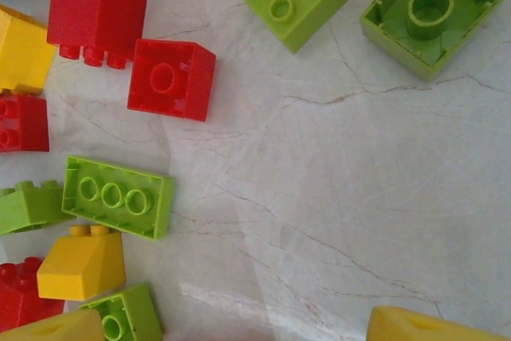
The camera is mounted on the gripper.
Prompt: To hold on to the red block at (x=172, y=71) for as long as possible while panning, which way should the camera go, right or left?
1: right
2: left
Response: 2

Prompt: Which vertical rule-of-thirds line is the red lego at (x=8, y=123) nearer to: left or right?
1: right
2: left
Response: 2

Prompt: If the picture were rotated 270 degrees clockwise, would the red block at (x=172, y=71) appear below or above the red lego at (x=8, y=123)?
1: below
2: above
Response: 2

